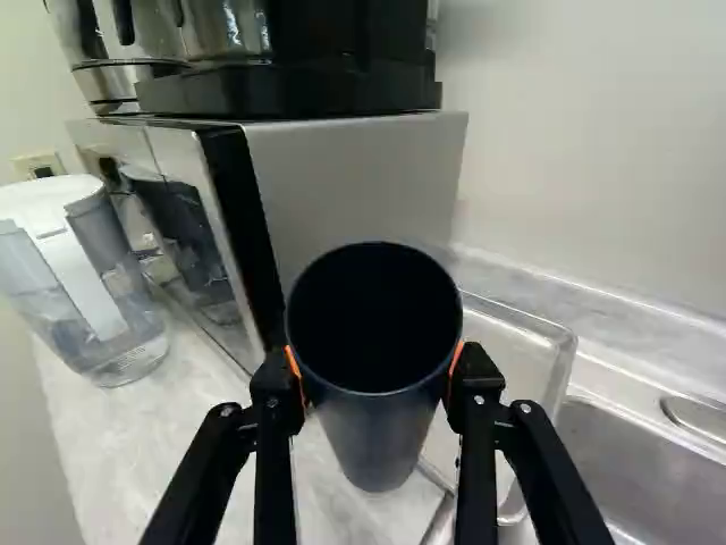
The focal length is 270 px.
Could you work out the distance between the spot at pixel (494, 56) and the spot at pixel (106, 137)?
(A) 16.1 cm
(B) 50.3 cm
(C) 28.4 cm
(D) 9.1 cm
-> (B)
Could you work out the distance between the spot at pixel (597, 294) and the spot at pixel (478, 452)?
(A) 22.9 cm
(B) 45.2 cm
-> (B)
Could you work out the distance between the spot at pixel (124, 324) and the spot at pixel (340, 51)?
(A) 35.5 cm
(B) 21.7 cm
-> (A)
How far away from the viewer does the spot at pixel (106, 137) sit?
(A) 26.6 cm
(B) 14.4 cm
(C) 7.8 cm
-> (A)
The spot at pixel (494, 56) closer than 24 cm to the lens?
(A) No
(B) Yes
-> (A)
